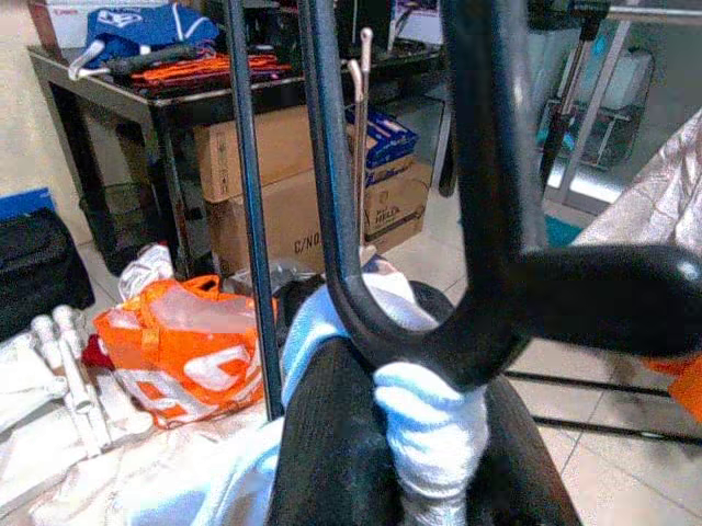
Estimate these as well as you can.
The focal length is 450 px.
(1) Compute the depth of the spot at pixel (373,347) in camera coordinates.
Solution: 2.7 inches.
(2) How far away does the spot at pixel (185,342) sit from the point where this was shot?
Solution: 36.1 inches.
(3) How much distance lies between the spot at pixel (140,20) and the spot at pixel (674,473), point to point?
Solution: 66.8 inches.
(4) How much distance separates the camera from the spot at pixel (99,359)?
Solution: 44.1 inches.
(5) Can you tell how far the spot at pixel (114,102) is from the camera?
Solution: 39.3 inches.
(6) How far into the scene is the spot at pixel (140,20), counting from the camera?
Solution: 44.8 inches.
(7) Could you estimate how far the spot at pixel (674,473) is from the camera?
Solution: 39.4 inches.
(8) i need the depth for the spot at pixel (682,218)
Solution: 32.6 inches.
